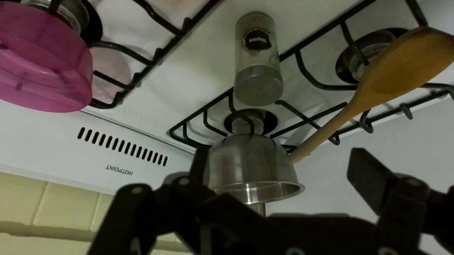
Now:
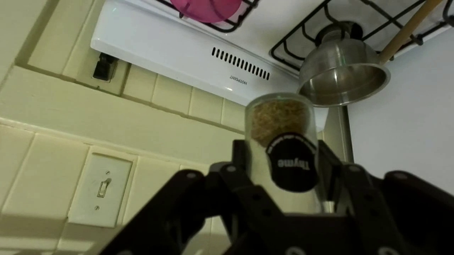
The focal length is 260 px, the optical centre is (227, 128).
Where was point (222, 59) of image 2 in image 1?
[96, 143]
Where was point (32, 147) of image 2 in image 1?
out of view
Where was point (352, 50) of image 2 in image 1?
[261, 156]
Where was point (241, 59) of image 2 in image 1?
[126, 142]
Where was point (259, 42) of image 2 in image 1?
[151, 122]
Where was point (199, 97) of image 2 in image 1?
[58, 193]
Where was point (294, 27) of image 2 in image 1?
[194, 112]
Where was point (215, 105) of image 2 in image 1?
[84, 201]
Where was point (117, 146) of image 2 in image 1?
out of view
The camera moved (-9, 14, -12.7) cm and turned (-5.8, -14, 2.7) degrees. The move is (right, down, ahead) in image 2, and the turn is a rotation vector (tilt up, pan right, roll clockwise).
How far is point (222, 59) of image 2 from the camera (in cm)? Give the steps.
Same point in image 1: (96, 143)
Lens distortion: small
With the camera's turn undone = (96, 143) rotated by (5.8, 14, -2.7) degrees = (169, 121)
Disparity in y = 121 − 59 = 62 px
Pixels from centre = 121 − 128 = -7 px
Depth = (focal length × move down − pixels from centre × move ahead) / disparity = (260 × 14 − (-7) × (-12.7)) / 62 = (3640 − 88.9) / 62 = 3551.1 / 62 = 57.3 cm
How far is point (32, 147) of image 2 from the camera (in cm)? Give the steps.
Same point in image 1: out of view, so can't triangulate
Depth by eye ≈ 42.6 cm
